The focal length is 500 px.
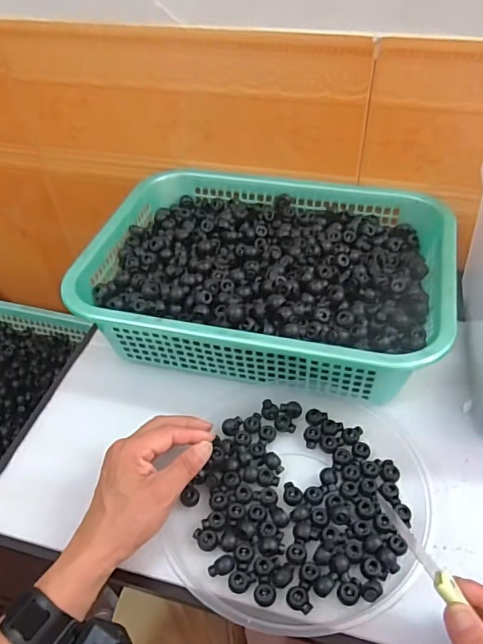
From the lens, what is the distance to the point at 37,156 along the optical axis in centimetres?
76.9

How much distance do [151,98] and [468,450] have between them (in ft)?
1.80

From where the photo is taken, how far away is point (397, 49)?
54.9cm

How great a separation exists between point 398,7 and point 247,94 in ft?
0.57

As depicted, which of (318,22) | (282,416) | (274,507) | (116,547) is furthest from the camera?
(318,22)

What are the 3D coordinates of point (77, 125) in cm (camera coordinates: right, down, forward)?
(-21.5, -25.0, 70.8)

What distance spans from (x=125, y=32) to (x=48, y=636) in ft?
1.99

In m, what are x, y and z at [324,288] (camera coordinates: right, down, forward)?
(0.086, -0.030, 0.529)

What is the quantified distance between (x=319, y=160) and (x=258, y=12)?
16.8cm

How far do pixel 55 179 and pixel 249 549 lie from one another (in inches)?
24.32

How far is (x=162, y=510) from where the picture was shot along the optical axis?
1.256 feet

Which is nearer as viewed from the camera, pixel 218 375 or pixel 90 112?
pixel 218 375

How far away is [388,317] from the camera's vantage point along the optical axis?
487 millimetres

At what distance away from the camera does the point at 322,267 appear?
0.56m

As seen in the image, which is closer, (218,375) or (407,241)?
(218,375)

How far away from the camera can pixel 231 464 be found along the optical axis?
0.46 m

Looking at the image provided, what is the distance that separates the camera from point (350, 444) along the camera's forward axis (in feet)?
1.56

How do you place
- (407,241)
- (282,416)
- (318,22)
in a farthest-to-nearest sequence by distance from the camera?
(407,241), (318,22), (282,416)

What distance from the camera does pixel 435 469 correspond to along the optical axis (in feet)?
1.49

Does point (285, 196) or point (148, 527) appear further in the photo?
point (285, 196)

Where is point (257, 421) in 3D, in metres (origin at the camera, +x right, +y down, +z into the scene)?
(0.017, 0.103, 0.497)

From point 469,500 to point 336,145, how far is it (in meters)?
0.43

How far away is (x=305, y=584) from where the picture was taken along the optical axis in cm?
38.0
